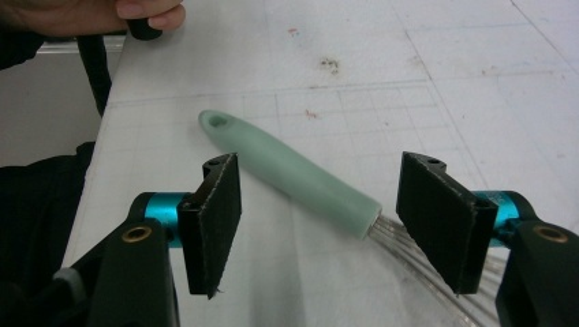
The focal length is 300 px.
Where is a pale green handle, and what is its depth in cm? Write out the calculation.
Position in the image: (271, 160)
Edges: (276, 186), (296, 152)
Size in the image = sqrt((296 - 276)^2 + (186 - 152)^2) = 39 px
True size ≈ 2.3 cm
Distance from the camera = focal length * true size / size in the image = 300 * 2.3 / 39 = 17.7 cm
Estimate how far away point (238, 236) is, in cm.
16.4
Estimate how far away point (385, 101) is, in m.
0.219
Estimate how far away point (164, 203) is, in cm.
7.8
